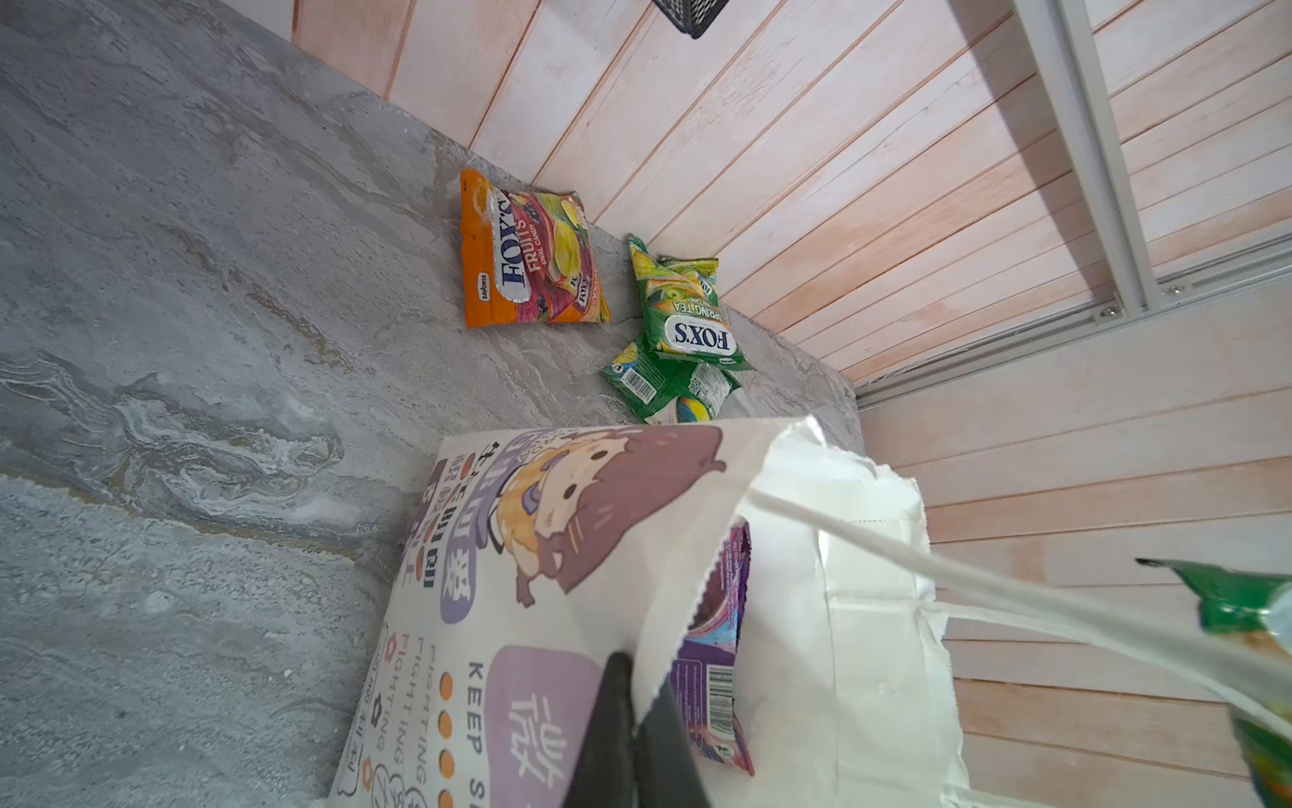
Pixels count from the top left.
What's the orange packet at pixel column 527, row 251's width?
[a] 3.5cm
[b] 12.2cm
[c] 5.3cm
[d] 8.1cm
b
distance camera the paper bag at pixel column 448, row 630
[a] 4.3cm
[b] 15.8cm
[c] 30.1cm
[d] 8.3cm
b
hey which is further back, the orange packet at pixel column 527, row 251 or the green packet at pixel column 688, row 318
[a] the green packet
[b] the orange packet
a
